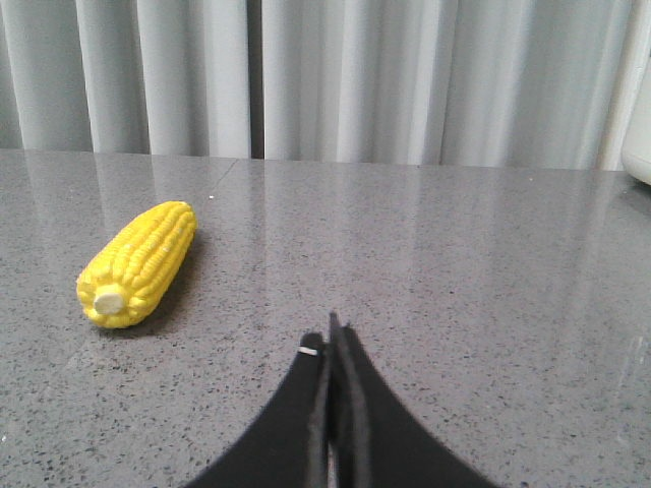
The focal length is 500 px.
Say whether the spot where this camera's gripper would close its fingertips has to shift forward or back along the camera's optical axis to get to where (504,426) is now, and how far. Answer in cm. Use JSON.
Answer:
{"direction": "forward", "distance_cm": 12.8}

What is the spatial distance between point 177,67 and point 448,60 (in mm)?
388

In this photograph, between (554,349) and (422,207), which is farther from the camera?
(422,207)

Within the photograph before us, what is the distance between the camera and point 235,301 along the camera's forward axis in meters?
0.348

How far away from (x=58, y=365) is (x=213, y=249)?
0.567 feet

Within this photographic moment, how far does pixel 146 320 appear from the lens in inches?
12.72

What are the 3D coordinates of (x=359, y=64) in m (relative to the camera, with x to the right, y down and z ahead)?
(0.052, -0.234, 0.701)

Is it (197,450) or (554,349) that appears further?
(554,349)

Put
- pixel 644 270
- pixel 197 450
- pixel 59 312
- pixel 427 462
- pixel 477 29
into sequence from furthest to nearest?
1. pixel 477 29
2. pixel 644 270
3. pixel 59 312
4. pixel 197 450
5. pixel 427 462

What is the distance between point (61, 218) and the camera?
49.4 cm

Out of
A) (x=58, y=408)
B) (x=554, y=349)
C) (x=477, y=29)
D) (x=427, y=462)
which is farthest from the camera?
(x=477, y=29)

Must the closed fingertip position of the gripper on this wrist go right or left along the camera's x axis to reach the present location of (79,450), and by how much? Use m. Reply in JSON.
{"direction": "left", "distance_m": 0.110}

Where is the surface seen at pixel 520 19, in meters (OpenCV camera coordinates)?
(0.264, -0.283, 0.674)

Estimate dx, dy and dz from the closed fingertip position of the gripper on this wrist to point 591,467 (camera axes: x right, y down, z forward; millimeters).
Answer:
(116, 72, 107)

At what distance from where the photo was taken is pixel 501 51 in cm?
69.8

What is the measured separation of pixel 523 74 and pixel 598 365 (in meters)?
0.520

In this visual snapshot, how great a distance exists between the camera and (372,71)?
28.19 inches

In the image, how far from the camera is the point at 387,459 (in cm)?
6.6

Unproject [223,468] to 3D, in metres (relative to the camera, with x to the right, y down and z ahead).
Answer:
(-0.013, 0.031, 0.066)

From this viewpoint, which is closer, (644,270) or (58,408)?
(58,408)

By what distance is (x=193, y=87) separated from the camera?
2.458 ft

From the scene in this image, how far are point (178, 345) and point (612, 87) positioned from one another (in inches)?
27.32

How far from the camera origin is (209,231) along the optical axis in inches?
18.54

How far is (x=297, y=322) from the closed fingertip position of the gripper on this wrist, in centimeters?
21.0

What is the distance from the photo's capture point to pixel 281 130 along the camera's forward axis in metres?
0.758

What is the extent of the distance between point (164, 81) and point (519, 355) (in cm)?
63.0

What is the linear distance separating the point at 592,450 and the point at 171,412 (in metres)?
0.199
